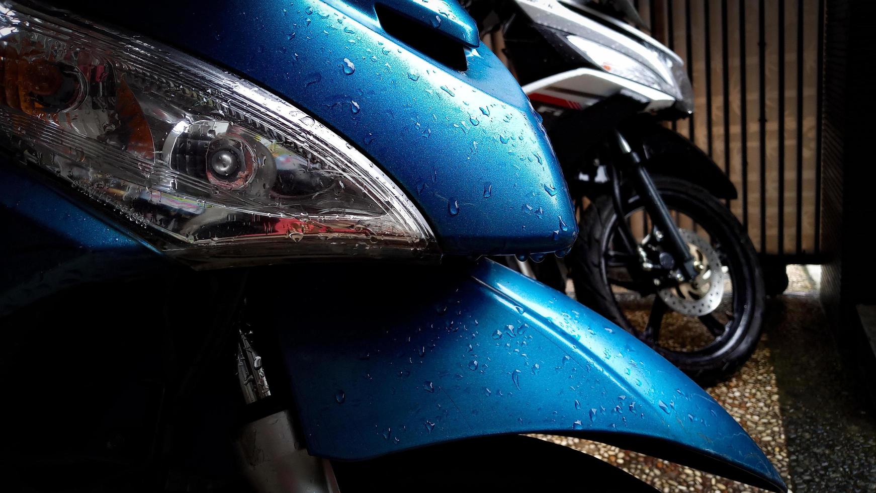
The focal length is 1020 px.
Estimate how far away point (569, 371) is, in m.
1.258
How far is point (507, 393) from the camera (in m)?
1.252
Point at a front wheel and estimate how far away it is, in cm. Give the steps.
Position in the image: (665, 301)
Edge pixels: (588, 209), (754, 345)
Span in pixels = √((754 - 588)² + (345 - 209)²) = 215 px
Physical span ≈ 50.4 cm
Distance from the camera = focal length · physical span / span in pixels = 1020 · 50.4 / 215 = 239.1 cm
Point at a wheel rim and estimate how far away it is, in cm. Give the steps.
Position in the image: (656, 311)
Edge pixels: (628, 204), (719, 354)
Span in pixels = √((719 - 628)² + (354 - 204)²) = 175 px
Physical span ≈ 42.0 cm
Distance from the camera = focal length · physical span / span in pixels = 1020 · 42.0 / 175 = 244.8 cm
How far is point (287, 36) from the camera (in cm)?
121.8
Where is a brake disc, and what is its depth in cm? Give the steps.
Position in the image: (700, 285)
Edge pixels: (690, 315), (705, 239)
Span in pixels = √((705 - 690)² + (315 - 239)²) = 77 px
Physical span ≈ 18.0 cm
Distance from the camera = focal length · physical span / span in pixels = 1020 · 18.0 / 77 = 238.4 cm
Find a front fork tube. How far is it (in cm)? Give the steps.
Position in the image: (651, 209)
Edge pixels: (616, 131), (688, 280)
Span in pixels = √((688 - 616)² + (280 - 131)²) = 165 px
Physical span ≈ 37.4 cm
Distance from the camera = focal length · physical span / span in pixels = 1020 · 37.4 / 165 = 231.2 cm
